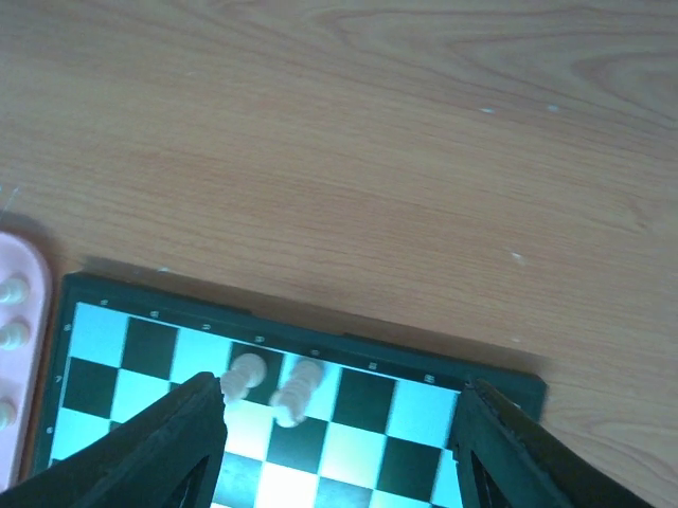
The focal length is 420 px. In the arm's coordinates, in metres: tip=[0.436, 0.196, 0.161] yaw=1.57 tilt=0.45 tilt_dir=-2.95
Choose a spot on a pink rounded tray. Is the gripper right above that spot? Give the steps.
Pink rounded tray: at (19, 258)
Where the gripper would land: (369, 311)
Gap right in the picture ≈ -0.219 m
Gap up in the picture ≈ 0.029 m
Picture right, in the arm's axes = (cos(yaw), sin(yaw)) = (cos(1.57), sin(1.57)) = (0.001, 1.000)
Picture up, in the arm's axes = (-sin(yaw), cos(yaw)) = (-1.000, 0.001)
Move = gap right * picture right + gap up * picture up = -0.219 * (0.001, 1.000) + 0.029 * (-1.000, 0.001) = (-0.029, -0.219) m
Goal = tip + move = (0.436, 0.196) + (-0.029, -0.219) = (0.407, -0.023) m
Length of the move = sqrt((-0.029)^2 + (-0.219)^2) = 0.221 m
Lined up (within 0.02 m)? 0.221 >= 0.02, so no
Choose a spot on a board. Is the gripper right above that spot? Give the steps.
Board: at (371, 447)
Where the gripper would land: (369, 311)
Gap right in the picture ≈ 0.003 m
Gap up in the picture ≈ -0.073 m
Picture right, in the arm's axes = (cos(yaw), sin(yaw)) = (cos(1.57), sin(1.57)) = (0.001, 1.000)
Picture up, in the arm's axes = (-sin(yaw), cos(yaw)) = (-1.000, 0.001)
Move = gap right * picture right + gap up * picture up = 0.003 * (0.001, 1.000) + (-0.073) * (-1.000, 0.001) = (0.073, 0.003) m
Goal = tip + move = (0.436, 0.196) + (0.073, 0.003) = (0.509, 0.199) m
Length of the move = sqrt(0.073^2 + 0.003^2) = 0.073 m
Lined up (within 0.02 m)? 0.073 >= 0.02, so no
